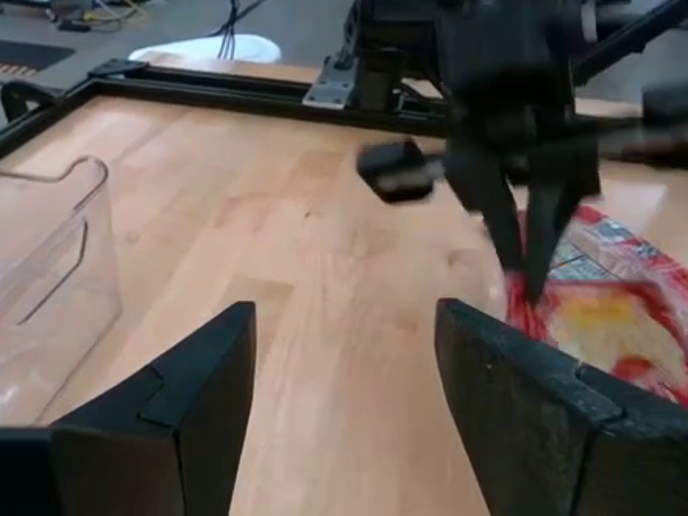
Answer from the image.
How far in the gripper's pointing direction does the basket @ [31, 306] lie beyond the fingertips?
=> Approximately 13.5 cm.
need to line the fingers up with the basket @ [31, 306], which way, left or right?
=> Left.
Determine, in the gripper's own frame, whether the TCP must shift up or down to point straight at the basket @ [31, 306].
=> Down.
